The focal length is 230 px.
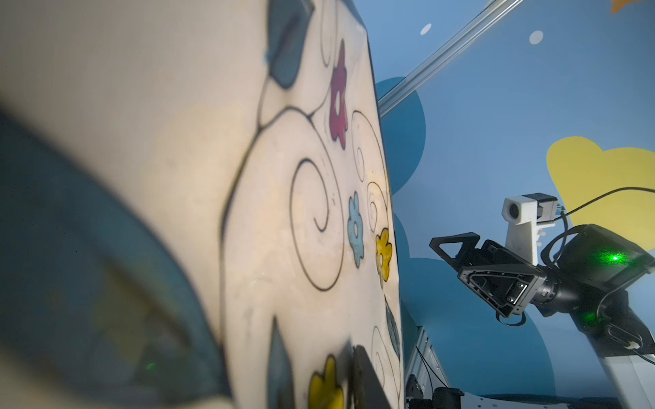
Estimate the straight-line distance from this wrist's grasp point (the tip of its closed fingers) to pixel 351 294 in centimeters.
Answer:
2.6

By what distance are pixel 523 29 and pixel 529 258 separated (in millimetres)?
581

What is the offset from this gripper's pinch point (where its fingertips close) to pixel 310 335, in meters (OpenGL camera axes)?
(-0.005, 0.012, 0.016)

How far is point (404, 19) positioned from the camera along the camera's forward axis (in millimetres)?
441

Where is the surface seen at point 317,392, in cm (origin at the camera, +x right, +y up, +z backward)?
(-0.2, -5.1, -7.0)

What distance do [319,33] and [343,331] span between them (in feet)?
0.380

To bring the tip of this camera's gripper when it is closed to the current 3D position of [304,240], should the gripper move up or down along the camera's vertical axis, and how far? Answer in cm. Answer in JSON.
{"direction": "up", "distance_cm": 4.2}

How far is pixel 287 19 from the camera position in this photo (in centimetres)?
7.1

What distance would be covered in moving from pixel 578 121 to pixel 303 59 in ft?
2.582

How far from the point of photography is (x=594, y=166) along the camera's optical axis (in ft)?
1.792

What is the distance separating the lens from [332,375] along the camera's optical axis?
0.076 meters

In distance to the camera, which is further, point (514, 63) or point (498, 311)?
point (514, 63)

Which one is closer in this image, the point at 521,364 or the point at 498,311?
the point at 498,311

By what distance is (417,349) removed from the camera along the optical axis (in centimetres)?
74.8

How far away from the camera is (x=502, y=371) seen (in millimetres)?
743

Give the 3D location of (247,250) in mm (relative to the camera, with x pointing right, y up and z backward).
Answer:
(-19, -8, -57)

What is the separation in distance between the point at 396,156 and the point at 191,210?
772mm

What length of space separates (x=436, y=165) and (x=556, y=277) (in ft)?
1.470

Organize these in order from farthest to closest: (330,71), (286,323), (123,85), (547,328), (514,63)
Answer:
(547,328)
(514,63)
(330,71)
(286,323)
(123,85)

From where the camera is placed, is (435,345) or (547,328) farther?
(435,345)

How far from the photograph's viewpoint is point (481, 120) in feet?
2.062

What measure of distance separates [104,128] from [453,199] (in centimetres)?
78.9

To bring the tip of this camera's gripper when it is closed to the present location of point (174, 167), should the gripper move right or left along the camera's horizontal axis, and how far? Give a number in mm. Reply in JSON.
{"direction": "left", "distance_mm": 29}

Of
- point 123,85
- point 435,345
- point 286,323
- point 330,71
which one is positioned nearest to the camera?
point 123,85

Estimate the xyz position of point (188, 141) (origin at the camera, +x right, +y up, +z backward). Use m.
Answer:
(-0.028, 0.014, -0.047)

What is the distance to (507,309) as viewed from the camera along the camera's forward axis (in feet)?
0.948

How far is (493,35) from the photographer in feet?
1.913
